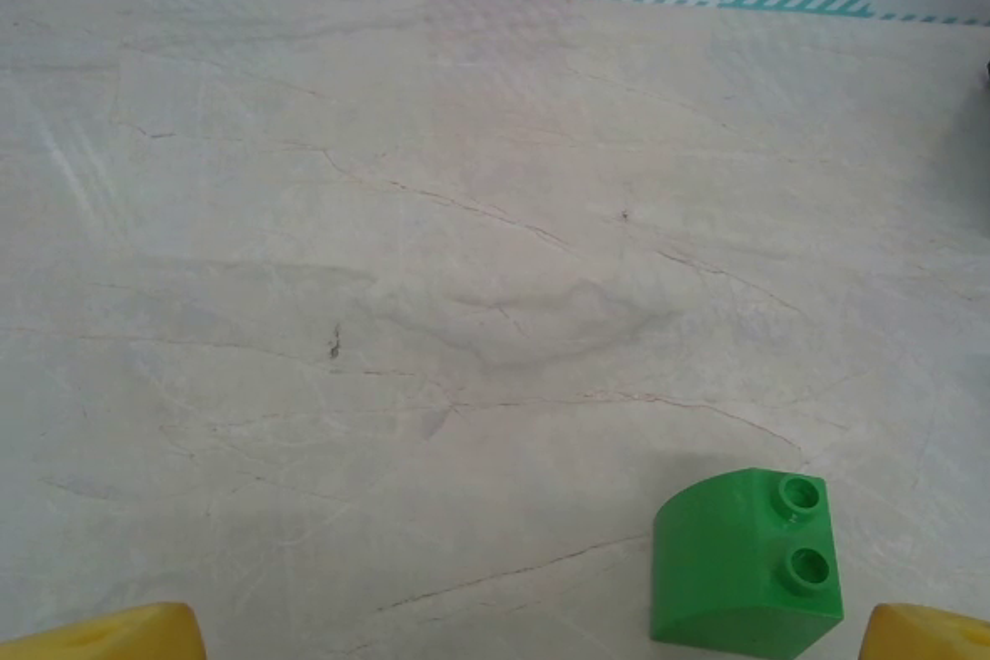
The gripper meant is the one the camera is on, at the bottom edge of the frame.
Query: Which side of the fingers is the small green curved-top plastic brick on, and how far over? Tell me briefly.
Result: Approximately 1.7 inches to the right.
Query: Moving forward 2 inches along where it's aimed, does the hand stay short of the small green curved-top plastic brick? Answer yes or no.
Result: no
